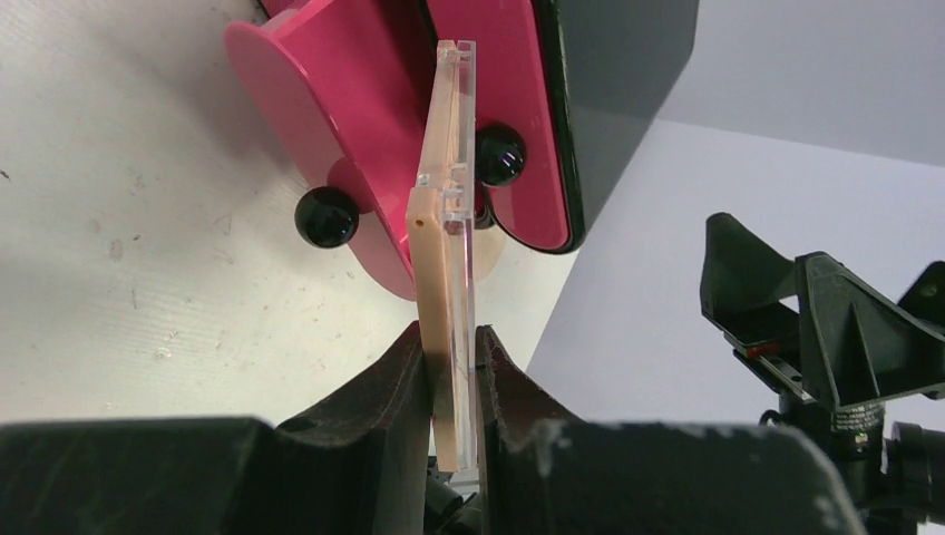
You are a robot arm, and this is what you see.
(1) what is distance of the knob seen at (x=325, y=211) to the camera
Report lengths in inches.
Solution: 9.1
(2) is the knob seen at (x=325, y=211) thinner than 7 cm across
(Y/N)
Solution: Y
